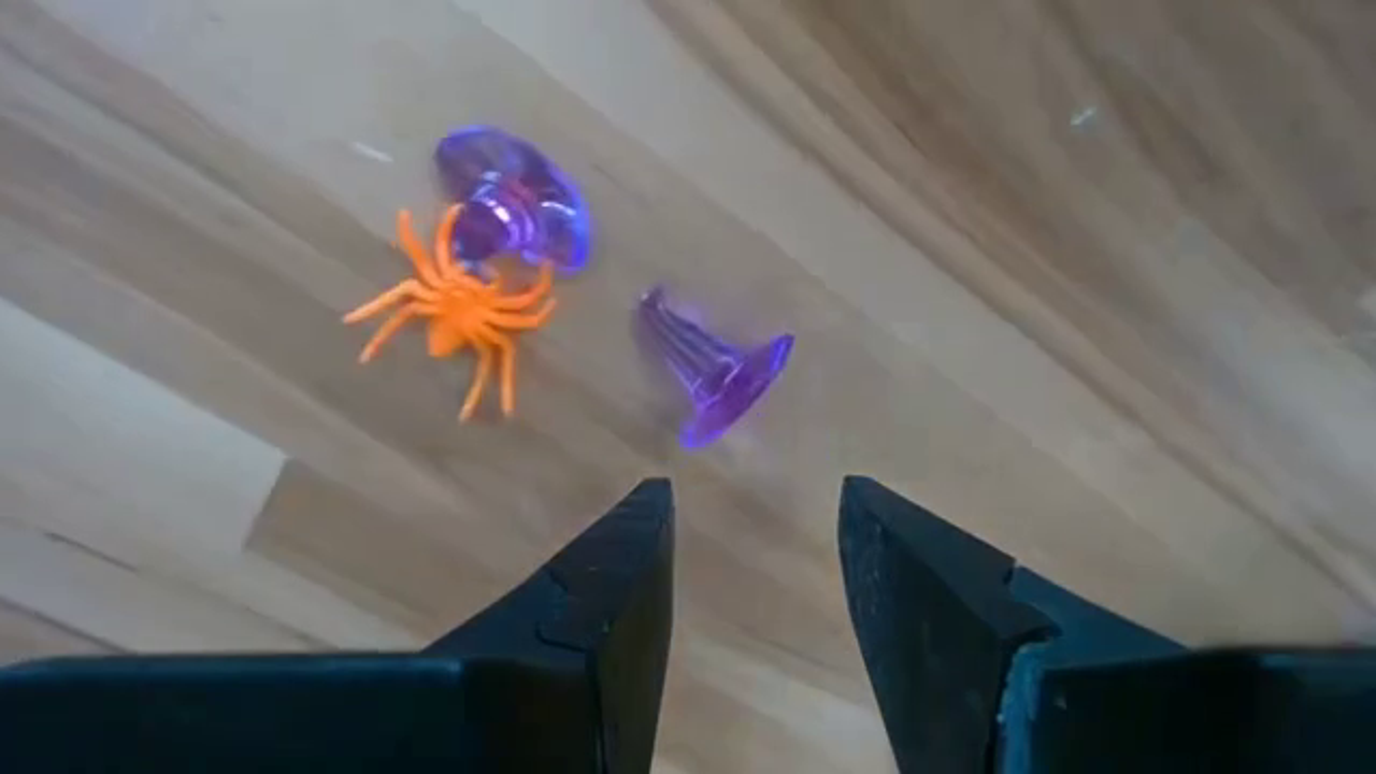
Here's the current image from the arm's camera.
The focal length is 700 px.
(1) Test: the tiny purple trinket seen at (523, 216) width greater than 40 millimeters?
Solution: no
